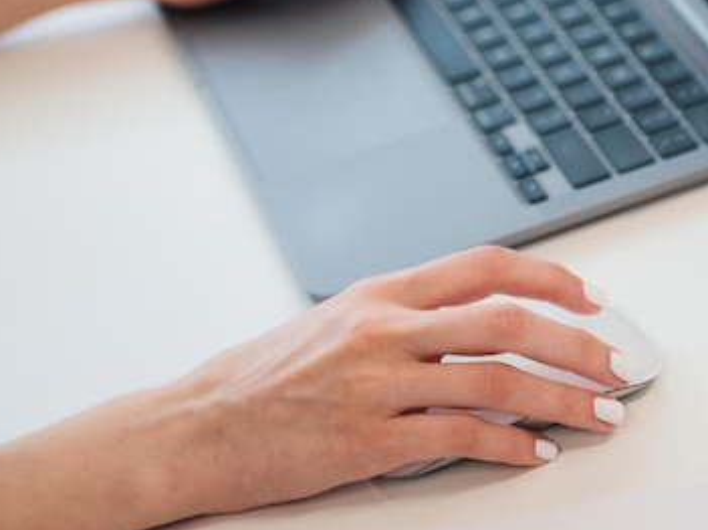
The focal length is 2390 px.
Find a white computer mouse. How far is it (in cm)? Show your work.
Pixel: (590, 323)
Endpoints: (386, 474), (638, 327)
Size in pixels = sqrt((638 - 386)**2 + (474 - 327)**2) = 292 px
Physical size ~ 11.3 cm
Depth = focal length * physical size / size in pixels = 2390 * 11.3 / 292 = 92.5 cm
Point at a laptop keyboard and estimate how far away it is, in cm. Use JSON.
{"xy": [551, 39], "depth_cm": 107.6}
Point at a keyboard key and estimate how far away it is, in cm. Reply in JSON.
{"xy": [432, 33], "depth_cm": 110.1}
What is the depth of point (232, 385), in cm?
92.8
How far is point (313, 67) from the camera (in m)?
1.099
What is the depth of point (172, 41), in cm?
114.3
